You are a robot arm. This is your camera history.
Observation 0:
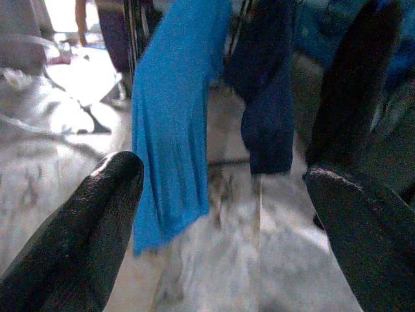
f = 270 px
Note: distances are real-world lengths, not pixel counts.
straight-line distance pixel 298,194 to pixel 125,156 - 1096 millimeters
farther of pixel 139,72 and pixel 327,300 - Pixel 327,300
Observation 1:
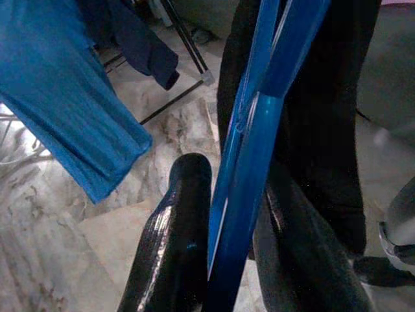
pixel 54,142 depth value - 646 millimeters
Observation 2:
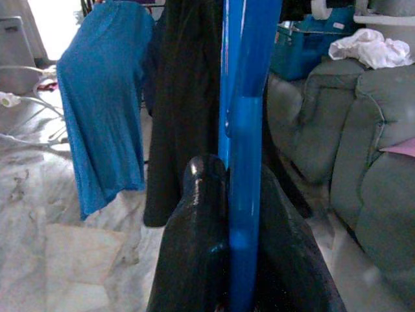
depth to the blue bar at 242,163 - 59 millimeters
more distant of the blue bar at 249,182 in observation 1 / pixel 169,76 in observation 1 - Pixel 169,76 in observation 1
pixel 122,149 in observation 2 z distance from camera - 785 millimeters
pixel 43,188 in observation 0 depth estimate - 978 millimeters
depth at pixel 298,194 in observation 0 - 1101 millimeters
